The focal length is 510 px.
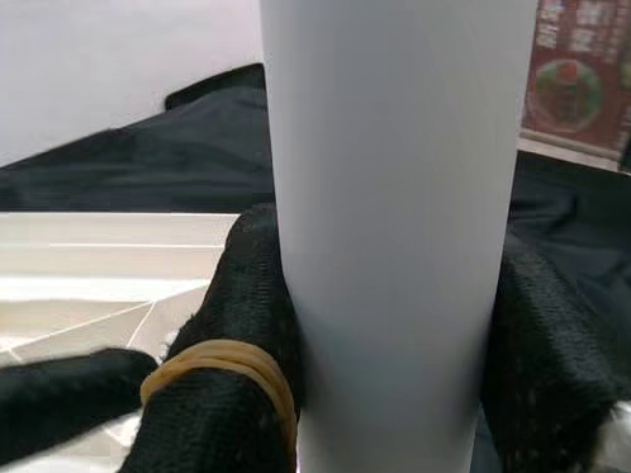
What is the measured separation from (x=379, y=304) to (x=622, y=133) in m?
0.61

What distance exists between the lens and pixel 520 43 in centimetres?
5.7

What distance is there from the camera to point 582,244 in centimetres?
42.3

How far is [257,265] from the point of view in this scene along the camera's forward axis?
0.07 metres

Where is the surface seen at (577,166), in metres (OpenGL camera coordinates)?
(0.286, 0.076, -0.555)

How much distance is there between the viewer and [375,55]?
53mm

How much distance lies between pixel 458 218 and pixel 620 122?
0.61m

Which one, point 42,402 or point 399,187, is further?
point 42,402

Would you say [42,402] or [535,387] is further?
[42,402]

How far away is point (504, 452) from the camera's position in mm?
69

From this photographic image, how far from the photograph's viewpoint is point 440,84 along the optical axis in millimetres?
54

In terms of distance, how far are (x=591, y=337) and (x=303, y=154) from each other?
40mm

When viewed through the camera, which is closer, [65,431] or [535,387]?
[535,387]

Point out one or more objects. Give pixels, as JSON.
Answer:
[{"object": "tan rubber band", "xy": [226, 363]}]

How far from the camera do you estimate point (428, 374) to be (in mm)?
68

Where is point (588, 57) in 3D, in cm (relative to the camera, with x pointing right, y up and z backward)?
(30.4, 19.9, -56.1)

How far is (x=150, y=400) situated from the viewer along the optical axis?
0.06 m
